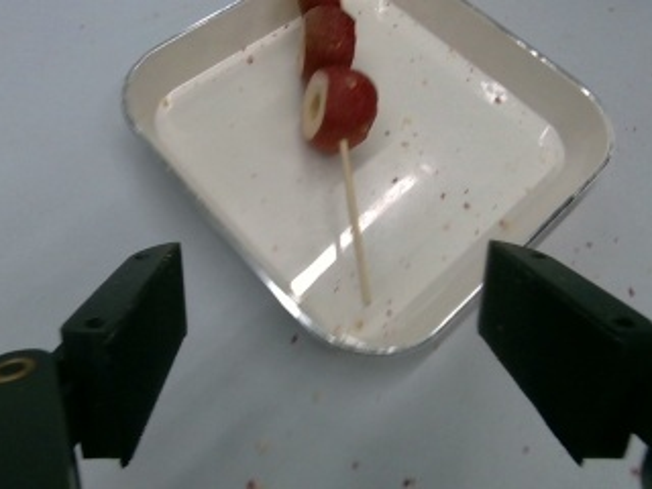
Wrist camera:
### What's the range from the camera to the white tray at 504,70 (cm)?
20.1 cm

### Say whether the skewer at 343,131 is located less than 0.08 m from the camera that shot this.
No

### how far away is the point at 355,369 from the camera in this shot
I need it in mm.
148 mm

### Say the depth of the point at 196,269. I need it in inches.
6.1 in

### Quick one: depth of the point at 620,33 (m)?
0.234 m

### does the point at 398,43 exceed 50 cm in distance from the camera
No

